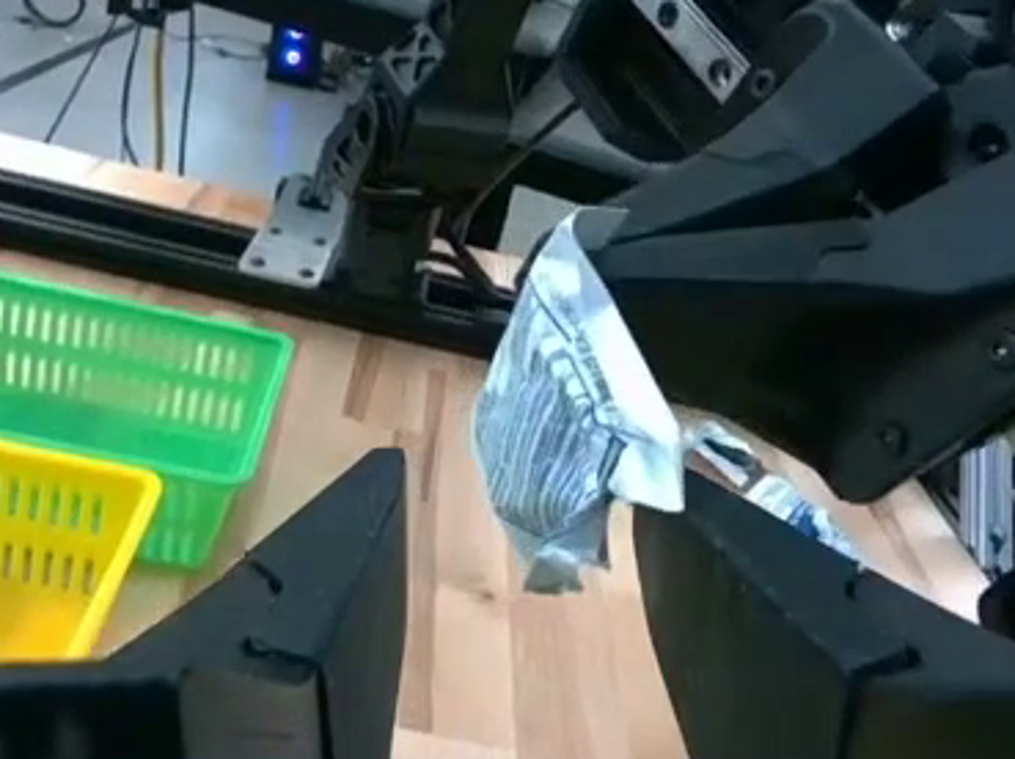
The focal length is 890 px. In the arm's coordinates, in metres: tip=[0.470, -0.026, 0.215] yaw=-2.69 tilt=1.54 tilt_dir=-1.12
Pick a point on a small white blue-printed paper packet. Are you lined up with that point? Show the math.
Small white blue-printed paper packet: at (587, 446)
Where the gripper would land, going straight down: (533, 490)
Error right in the picture: about 0.003 m
Error up in the picture: about -0.005 m, after correcting for the viewing angle (in raw pixels, the point is above the landing spot)
Picture right, in the arm's axes = (cos(yaw), sin(yaw)) = (cos(-2.69), sin(-2.69)) = (-0.900, -0.436)
Picture up, in the arm's axes = (-sin(yaw), cos(yaw)) = (0.436, -0.900)
Move = error right * picture right + error up * picture up = 0.003 * (-0.900, -0.436) + (-0.005) * (0.436, -0.900) = (-0.005, 0.003) m
Target = tip + move = (0.470, -0.026) + (-0.005, 0.003) = (0.465, -0.023) m
Distance to move = sqrt((-0.005)^2 + 0.003^2) = 0.006 m
Lined up (within 0.02 m)? 0.006 < 0.02, so yes
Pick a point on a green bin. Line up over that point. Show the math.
Green bin: at (23, 358)
Where the gripper would land, going straight down: (533, 490)
Error right in the picture: about -0.176 m
Error up in the picture: about 0.279 m
Picture right, in the arm's axes = (cos(yaw), sin(yaw)) = (cos(-2.69), sin(-2.69)) = (-0.900, -0.436)
Picture up, in the arm's axes = (-sin(yaw), cos(yaw)) = (0.436, -0.900)
Move = error right * picture right + error up * picture up = -0.176 * (-0.900, -0.436) + 0.279 * (0.436, -0.900) = (0.280, -0.174) m
Target = tip + move = (0.470, -0.026) + (0.280, -0.174) = (0.750, -0.200) m
Distance to move = sqrt(0.280^2 + (-0.174)^2) = 0.330 m
Lined up already (within 0.02 m)? 0.330 >= 0.02, so no
